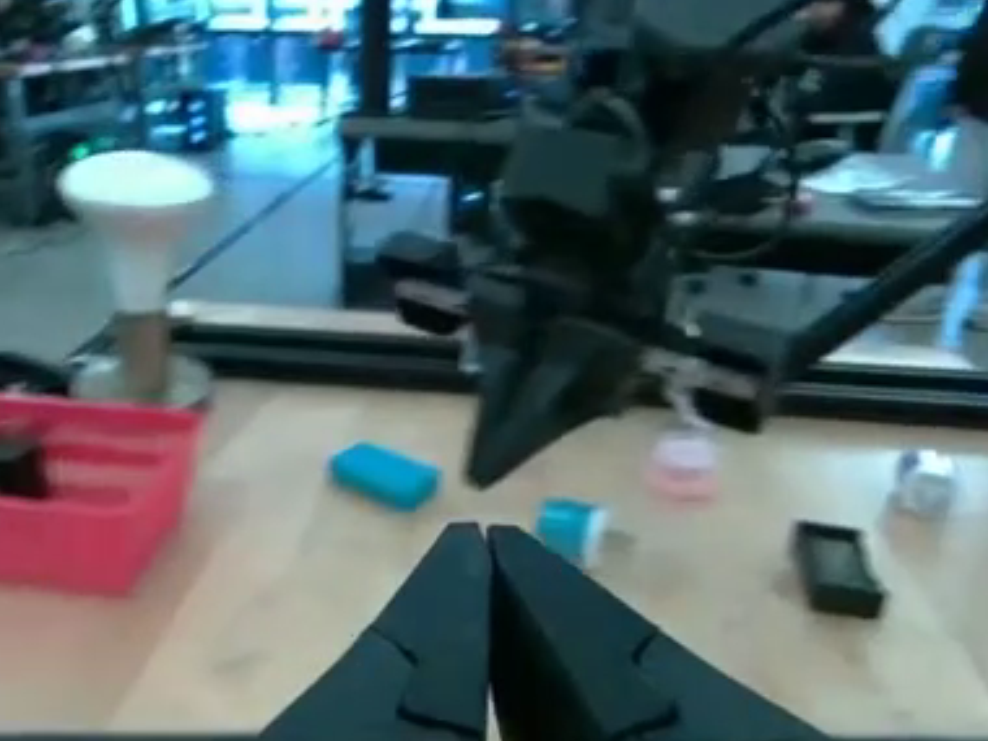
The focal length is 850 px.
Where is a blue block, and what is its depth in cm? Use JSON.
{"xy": [380, 474], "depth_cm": 50.3}
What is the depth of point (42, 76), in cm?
418.1
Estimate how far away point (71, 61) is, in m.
4.093
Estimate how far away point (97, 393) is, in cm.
59.2
